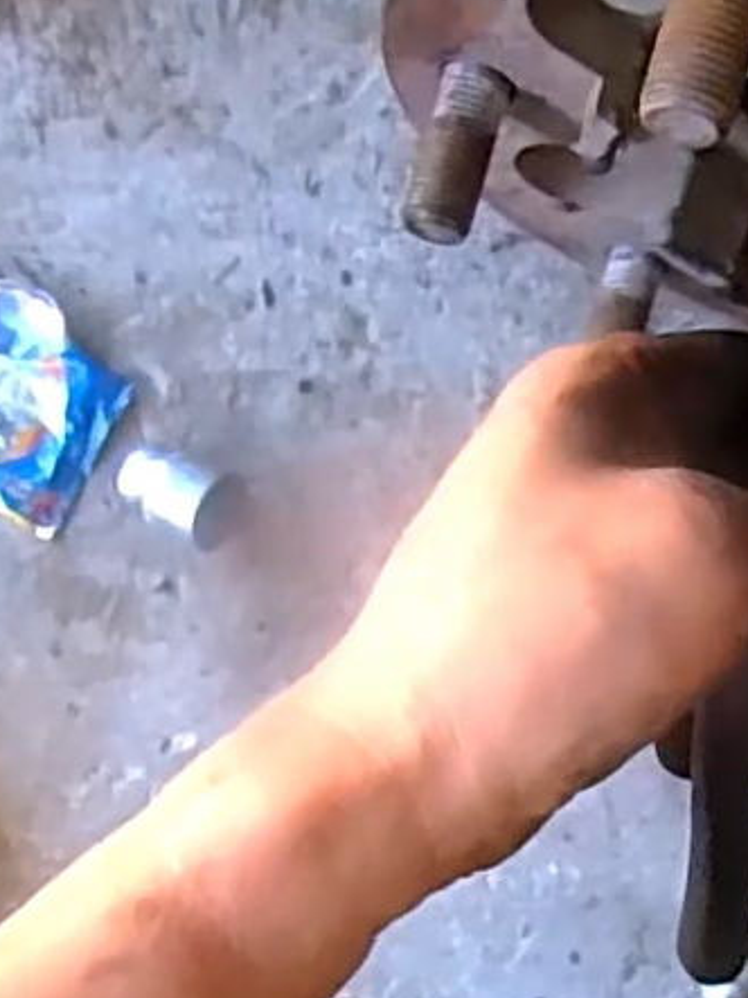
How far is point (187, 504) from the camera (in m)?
0.587
